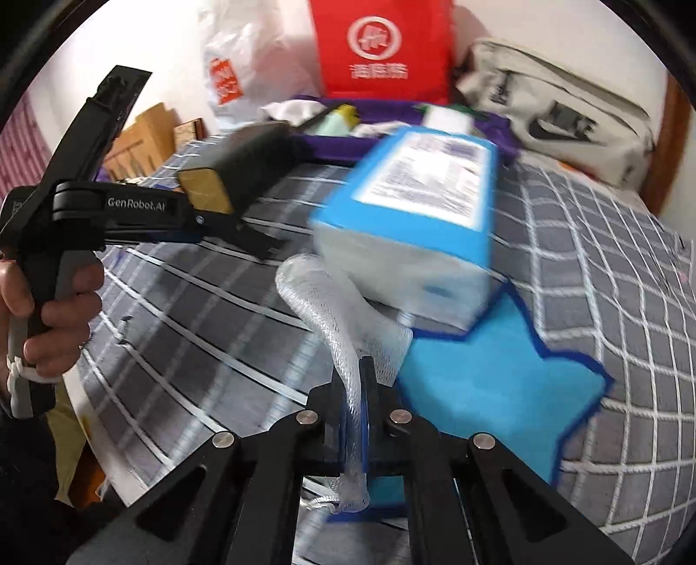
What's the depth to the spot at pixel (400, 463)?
roughly 62 mm
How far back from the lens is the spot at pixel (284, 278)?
roughly 124 mm
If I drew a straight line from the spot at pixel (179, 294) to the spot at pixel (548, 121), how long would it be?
roughly 498 mm
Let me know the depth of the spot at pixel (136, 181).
roughly 902 mm
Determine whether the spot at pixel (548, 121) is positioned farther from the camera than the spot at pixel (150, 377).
yes
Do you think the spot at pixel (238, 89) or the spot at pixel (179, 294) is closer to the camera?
the spot at pixel (179, 294)
